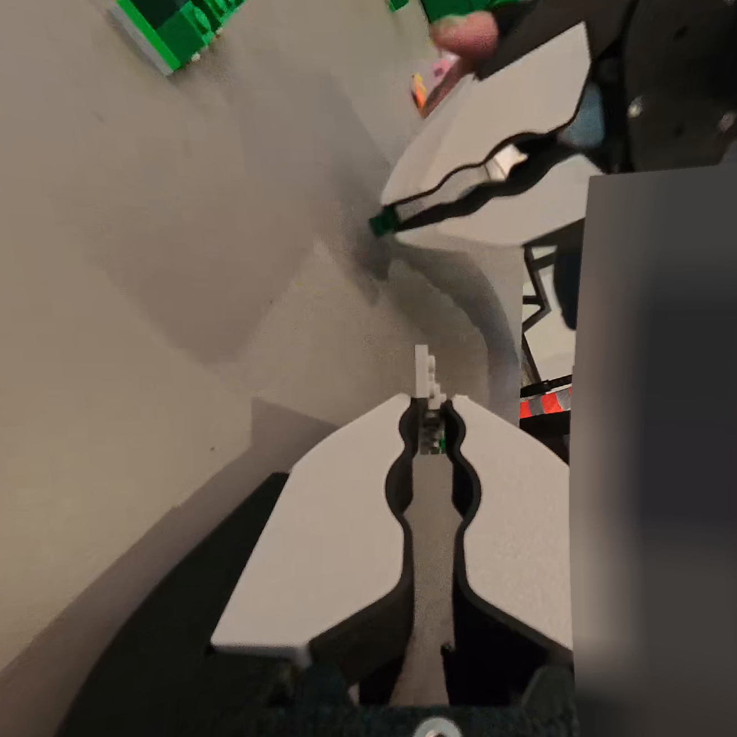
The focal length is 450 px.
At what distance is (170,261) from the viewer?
0.124m

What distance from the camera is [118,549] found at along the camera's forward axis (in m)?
0.087

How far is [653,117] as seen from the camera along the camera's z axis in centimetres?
17.7

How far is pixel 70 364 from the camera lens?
0.309 ft

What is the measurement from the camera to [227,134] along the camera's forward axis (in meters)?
0.164

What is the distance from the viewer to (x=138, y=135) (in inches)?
5.15

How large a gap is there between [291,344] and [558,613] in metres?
0.115

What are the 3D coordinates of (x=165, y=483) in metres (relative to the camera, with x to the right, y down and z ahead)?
(-0.041, 0.026, 0.100)

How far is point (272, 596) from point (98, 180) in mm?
98

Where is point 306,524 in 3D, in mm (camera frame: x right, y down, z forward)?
(-11, 30, 82)

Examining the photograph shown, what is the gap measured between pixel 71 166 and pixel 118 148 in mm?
16

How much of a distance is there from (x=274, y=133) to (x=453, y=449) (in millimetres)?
142

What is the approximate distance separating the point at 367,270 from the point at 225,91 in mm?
83

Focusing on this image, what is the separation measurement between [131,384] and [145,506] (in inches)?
1.01

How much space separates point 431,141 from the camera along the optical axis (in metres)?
0.185

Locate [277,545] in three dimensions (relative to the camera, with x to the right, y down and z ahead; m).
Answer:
(-0.015, 0.032, 0.078)

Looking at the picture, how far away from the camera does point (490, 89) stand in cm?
17.6

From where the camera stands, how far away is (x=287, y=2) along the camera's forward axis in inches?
9.54
